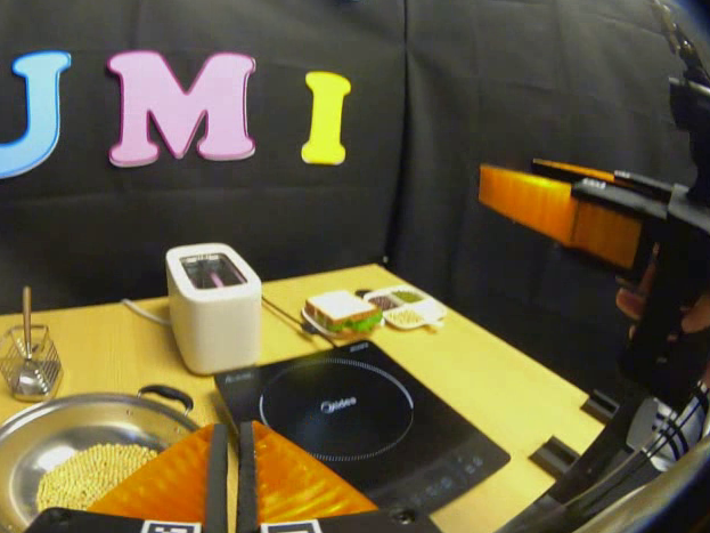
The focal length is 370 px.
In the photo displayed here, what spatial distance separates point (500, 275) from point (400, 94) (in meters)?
0.704

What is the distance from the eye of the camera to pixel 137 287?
0.763 meters

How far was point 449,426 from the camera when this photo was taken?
413 millimetres

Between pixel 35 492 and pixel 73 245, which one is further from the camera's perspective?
pixel 73 245

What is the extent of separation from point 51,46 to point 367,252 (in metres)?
1.083

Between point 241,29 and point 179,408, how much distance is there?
0.917m

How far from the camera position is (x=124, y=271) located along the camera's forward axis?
0.729 metres

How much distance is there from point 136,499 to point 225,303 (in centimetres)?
43.1

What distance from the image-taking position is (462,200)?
3.429 ft

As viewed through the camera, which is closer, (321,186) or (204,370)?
(204,370)

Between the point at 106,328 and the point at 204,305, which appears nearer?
the point at 204,305

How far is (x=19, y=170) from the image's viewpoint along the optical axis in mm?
484

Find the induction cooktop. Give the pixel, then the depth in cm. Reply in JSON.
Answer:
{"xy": [364, 422], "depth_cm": 40.4}

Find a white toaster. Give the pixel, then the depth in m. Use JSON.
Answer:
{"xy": [214, 306], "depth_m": 0.473}

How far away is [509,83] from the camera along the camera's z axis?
1.005 m

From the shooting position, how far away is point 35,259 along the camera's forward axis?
1.897 ft

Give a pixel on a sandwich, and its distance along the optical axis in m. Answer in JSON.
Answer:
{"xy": [342, 311], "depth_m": 0.674}

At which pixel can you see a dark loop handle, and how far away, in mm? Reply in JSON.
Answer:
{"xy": [166, 393], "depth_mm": 439}

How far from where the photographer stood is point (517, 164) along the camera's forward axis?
1.059 m

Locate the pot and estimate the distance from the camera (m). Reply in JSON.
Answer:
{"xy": [70, 444], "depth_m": 0.301}

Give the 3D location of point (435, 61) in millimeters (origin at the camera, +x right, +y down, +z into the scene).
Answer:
(302, -671, 926)

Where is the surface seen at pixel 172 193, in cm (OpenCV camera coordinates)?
(-40.5, -19.3, 73.6)

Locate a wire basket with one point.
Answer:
[29,368]
